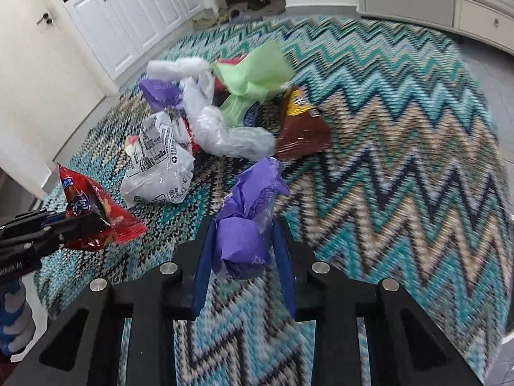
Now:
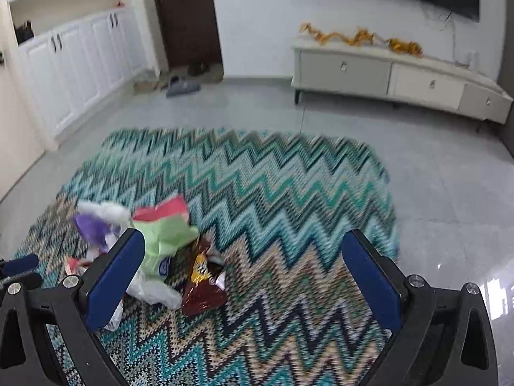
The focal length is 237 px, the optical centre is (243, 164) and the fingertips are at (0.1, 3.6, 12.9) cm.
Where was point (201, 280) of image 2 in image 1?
[301, 112]
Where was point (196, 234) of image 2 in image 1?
[287, 86]
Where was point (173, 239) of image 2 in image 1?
[264, 81]
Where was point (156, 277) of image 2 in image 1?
[240, 127]
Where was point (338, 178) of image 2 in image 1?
[426, 55]
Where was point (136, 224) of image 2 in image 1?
[220, 66]
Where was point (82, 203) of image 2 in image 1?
[153, 64]
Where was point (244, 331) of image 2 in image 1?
[352, 189]
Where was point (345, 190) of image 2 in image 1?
[435, 64]
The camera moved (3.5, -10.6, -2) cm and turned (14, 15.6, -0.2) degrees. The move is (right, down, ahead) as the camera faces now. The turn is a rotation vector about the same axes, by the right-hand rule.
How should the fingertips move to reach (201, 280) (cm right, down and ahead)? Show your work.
In image 1: (301, 112)
Lens distortion: too large to triangulate
Estimated depth ≈ 20.3 cm
Right of the camera ≈ -4.0 cm
Down from the camera ≈ 11.0 cm
From the fingertips = (right, down, depth) - fingertips = (-4.0, 11.0, 20.3) - (0.1, 3.6, 12.9) = (-4.1, 7.4, 7.4) cm
If I closed now, would that point be between the fingertips? no
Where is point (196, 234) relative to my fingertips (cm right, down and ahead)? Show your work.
In image 1: (287, 86)
Lens distortion: too large to triangulate
Estimated depth ≈ 24.2 cm
Right of the camera ≈ -5.0 cm
Down from the camera ≈ 7.5 cm
From the fingertips = (right, down, depth) - fingertips = (-5.0, 7.5, 24.2) - (0.1, 3.6, 12.9) = (-5.1, 3.9, 11.3) cm
If I closed now, would that point be between the fingertips? no
